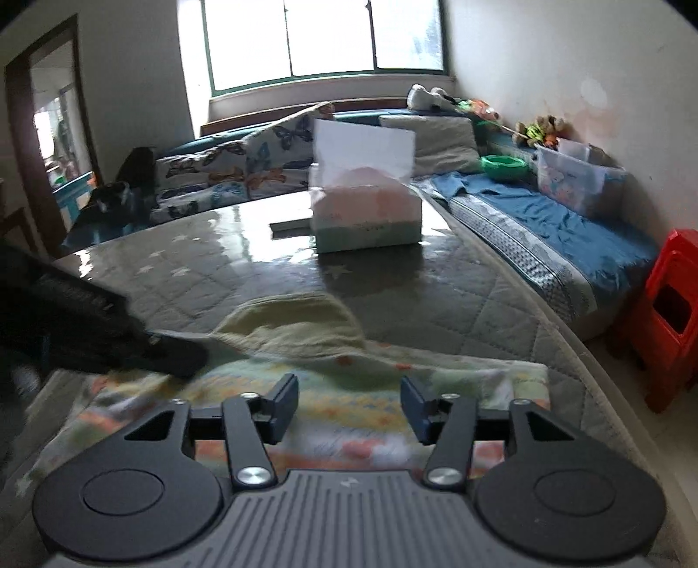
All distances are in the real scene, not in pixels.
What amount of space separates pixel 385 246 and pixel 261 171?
1.587 metres

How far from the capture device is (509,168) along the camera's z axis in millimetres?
1410

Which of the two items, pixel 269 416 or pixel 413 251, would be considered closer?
pixel 269 416

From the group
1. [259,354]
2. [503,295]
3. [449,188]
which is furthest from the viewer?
[449,188]

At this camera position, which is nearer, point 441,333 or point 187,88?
point 441,333

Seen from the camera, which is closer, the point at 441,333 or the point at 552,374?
the point at 552,374

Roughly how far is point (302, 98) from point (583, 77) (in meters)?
2.008

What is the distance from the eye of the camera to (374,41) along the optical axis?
208.2 cm

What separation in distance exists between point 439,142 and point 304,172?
0.824m

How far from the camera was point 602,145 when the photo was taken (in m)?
1.079

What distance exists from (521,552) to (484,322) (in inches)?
8.55

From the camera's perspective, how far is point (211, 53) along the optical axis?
192.5 cm

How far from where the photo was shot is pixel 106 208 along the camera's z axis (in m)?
1.216

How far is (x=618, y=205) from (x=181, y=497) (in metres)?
1.705

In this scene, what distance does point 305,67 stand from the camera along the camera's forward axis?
216.7 centimetres

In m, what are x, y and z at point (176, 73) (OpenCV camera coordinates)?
(-1.085, -1.444, 1.438)

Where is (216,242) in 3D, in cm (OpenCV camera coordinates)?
(-17.9, -8.2, 40.7)

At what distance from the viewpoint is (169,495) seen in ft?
0.146

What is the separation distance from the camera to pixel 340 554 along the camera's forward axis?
0.122 ft

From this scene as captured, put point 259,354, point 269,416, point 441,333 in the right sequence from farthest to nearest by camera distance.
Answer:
point 441,333 > point 259,354 > point 269,416

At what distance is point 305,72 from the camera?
2194 millimetres

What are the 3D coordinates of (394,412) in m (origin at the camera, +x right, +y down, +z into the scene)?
(0.023, 0.057, 0.162)

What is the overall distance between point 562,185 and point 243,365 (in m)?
1.548
